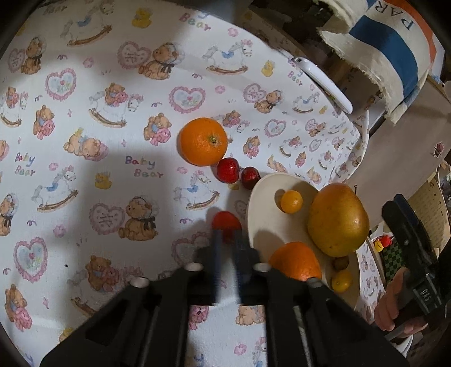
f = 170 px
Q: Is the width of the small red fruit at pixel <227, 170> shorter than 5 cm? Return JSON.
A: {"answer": true}
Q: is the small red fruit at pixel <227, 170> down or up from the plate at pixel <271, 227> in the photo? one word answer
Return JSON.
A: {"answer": "up"}
